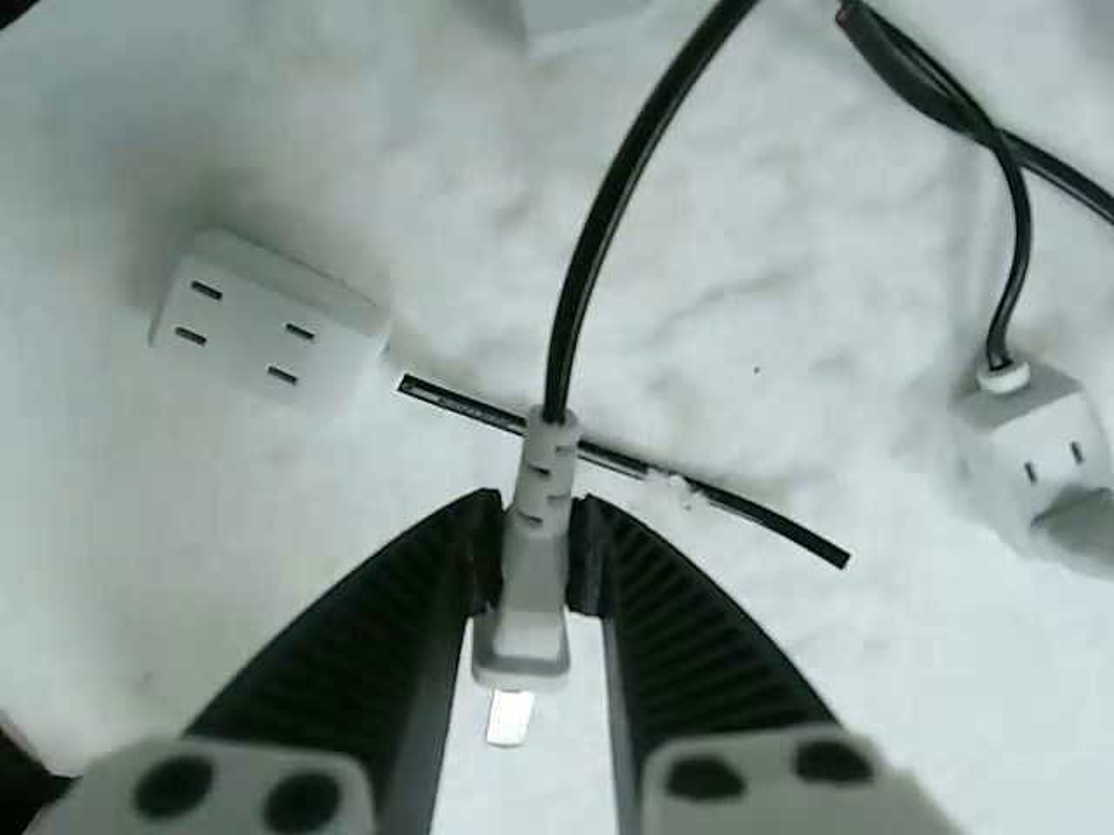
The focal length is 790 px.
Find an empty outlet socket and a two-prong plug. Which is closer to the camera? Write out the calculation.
Empty outlet socket: pixel (267, 320), depth: about 19.3 cm
Two-prong plug: pixel (524, 594), depth: about 12.6 cm
Depths: 12.6 < 19.3
Closer to the camera: two-prong plug
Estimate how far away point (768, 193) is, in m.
0.189
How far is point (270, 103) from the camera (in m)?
0.183
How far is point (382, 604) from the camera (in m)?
0.105
